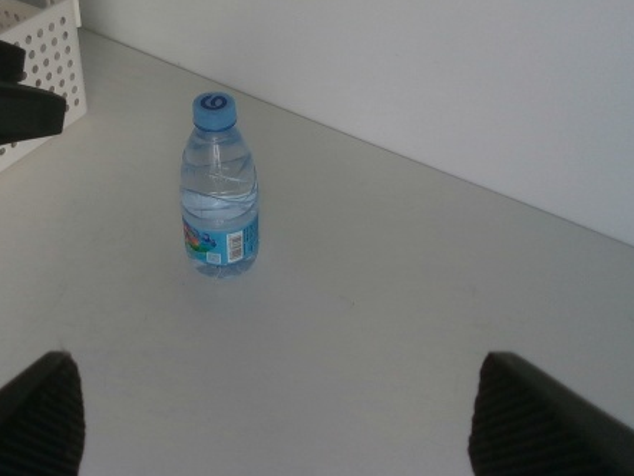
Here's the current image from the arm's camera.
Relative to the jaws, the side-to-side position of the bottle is 1.0 in to the left.
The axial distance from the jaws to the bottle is 14.2 in.
